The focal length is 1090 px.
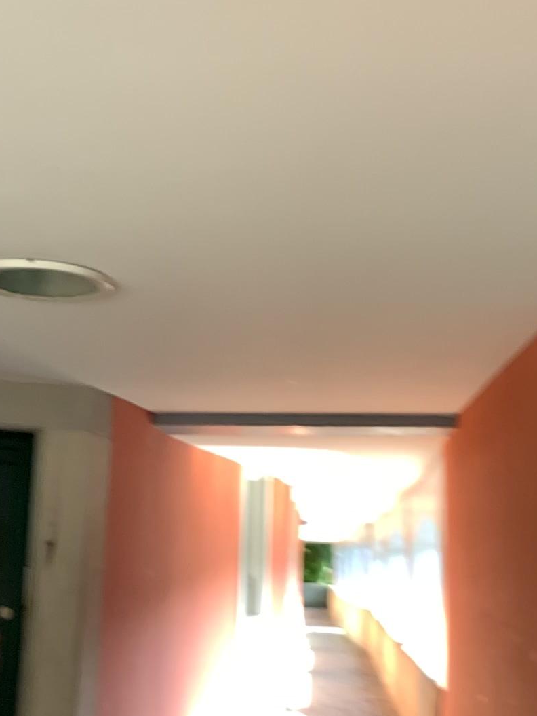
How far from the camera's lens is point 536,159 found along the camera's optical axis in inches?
80.4

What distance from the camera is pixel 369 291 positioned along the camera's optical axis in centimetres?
300

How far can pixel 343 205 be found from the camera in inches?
91.0

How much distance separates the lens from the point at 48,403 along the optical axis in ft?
15.3

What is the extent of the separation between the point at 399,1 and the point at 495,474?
2.74 metres

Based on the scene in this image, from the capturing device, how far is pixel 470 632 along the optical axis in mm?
4204

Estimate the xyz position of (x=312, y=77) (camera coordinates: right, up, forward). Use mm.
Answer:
(69, 434, 1737)

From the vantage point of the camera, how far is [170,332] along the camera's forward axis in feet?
11.7

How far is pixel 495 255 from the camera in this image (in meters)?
2.63

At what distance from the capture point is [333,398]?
4.71 m

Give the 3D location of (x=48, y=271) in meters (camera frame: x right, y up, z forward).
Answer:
(-0.57, 0.23, 2.85)

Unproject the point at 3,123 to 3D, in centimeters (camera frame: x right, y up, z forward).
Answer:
(-47, 41, 194)

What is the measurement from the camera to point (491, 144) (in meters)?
1.97
